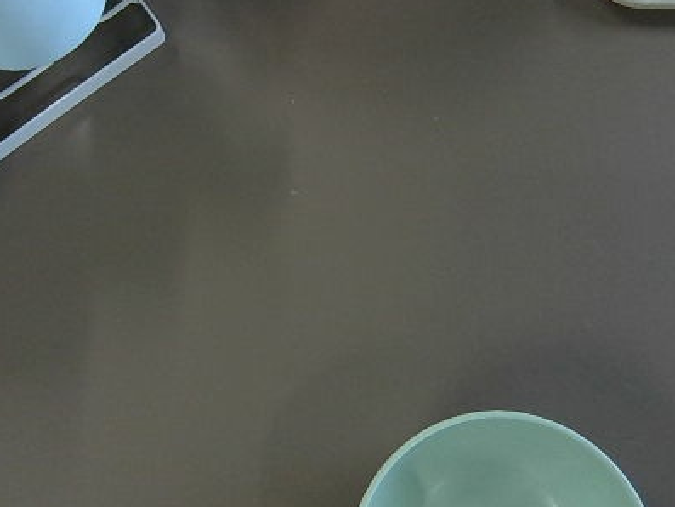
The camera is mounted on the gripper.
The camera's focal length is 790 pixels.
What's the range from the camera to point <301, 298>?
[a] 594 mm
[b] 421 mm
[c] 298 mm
b

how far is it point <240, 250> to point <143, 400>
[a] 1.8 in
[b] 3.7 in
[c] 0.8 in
b

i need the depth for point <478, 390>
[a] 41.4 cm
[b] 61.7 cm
a

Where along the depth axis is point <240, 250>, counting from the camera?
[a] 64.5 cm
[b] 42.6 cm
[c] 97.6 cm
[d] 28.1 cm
b

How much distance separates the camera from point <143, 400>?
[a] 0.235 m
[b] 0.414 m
b

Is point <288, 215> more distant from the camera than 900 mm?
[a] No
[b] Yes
a

